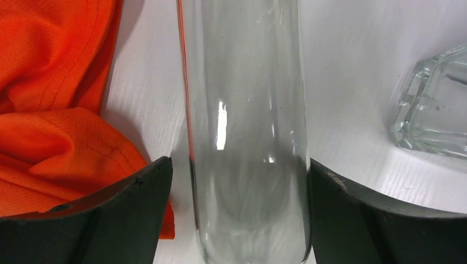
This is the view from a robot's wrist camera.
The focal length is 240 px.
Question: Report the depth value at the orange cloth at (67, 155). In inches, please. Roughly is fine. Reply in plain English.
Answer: Its depth is about 5 inches.

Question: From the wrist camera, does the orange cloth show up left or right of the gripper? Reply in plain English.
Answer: Going by the photo, left.

